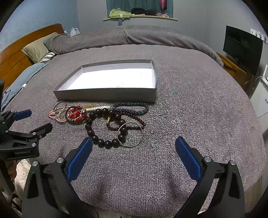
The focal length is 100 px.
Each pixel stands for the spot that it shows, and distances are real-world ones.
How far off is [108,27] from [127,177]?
5.235 feet

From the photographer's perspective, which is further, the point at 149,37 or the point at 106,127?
the point at 149,37

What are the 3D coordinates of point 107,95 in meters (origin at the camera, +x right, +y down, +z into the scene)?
(-0.057, -0.034, 0.228)

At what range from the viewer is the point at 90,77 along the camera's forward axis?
1.146ft

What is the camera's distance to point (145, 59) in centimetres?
44.0

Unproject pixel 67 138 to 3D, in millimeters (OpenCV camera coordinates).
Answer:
(-149, 65, 193)

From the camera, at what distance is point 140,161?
0.16 meters

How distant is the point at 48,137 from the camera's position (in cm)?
19.2

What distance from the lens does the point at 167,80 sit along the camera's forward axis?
0.954ft

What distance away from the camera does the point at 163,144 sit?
17.7 centimetres

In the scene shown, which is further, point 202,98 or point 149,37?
point 149,37

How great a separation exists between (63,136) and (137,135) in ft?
0.56

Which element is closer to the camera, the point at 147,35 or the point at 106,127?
the point at 106,127

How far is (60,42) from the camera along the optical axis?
829 millimetres

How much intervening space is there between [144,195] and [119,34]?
3.192 feet

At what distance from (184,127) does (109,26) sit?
8.351ft

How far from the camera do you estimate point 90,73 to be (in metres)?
0.37

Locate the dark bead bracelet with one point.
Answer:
(103,142)
